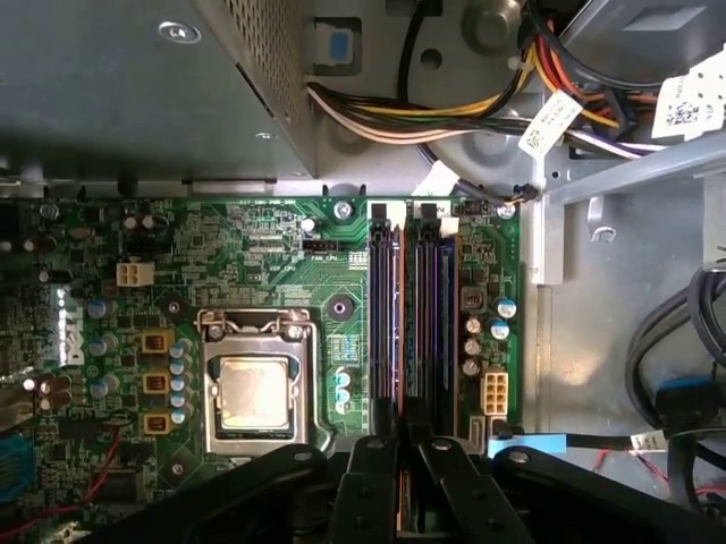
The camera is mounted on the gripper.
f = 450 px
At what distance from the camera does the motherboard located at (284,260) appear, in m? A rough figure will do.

About 0.20 m

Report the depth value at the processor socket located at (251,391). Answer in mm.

About 199 mm

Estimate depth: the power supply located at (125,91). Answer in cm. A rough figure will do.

About 10 cm

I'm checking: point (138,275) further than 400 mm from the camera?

No

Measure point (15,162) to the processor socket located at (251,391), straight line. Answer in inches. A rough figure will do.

About 5 in

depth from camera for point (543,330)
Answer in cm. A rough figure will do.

About 22 cm

